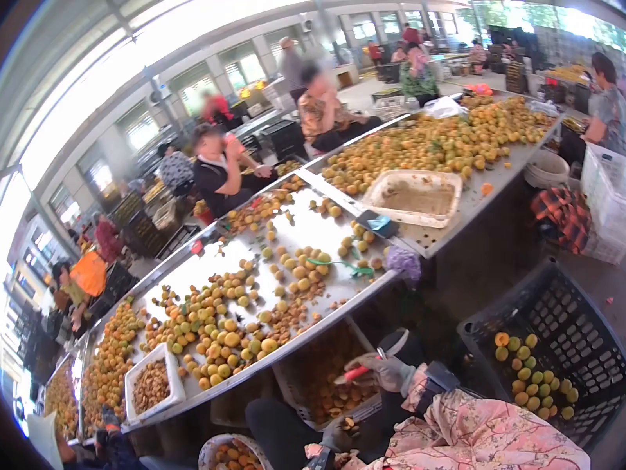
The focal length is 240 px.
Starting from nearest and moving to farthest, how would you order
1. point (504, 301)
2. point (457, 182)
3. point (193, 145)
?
point (504, 301) < point (457, 182) < point (193, 145)

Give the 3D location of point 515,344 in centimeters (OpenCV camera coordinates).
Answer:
(58.2, 32.5, 46.2)

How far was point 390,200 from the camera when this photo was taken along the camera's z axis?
104.0 cm

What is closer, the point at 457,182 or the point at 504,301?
the point at 504,301

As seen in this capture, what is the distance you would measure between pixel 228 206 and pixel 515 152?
195.9cm

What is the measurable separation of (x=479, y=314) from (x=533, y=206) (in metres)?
0.778

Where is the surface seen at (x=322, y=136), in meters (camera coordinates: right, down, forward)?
(0.075, -0.873, 2.024)

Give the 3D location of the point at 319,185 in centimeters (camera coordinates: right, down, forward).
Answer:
(3.6, -27.7, 132.0)

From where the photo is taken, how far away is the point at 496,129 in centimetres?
113.9

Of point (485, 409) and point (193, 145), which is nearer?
point (485, 409)

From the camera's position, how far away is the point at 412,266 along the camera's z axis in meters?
0.672

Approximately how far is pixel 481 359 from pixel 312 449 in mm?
422

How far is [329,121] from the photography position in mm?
1764

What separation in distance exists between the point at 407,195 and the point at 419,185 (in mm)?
74

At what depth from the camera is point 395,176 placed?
41.60 inches

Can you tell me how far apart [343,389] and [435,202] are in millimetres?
856

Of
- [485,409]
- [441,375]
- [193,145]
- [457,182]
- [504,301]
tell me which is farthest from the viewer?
[193,145]

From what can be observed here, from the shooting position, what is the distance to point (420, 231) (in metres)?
0.862

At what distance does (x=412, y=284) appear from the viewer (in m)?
1.145

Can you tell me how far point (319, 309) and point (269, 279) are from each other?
0.948ft

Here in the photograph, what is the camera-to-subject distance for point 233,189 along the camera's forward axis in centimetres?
150.3

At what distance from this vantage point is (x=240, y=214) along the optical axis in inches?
56.14
